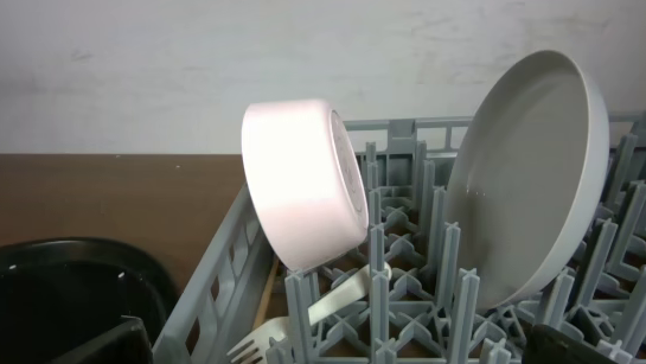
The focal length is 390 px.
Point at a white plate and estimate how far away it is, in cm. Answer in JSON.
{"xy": [526, 180], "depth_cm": 25.9}
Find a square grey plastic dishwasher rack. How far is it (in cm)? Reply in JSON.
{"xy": [634, 299], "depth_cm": 23.1}
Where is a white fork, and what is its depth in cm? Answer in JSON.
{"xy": [352, 291], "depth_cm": 31.2}
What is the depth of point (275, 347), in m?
0.186
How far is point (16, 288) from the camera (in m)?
0.382
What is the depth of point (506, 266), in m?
0.262
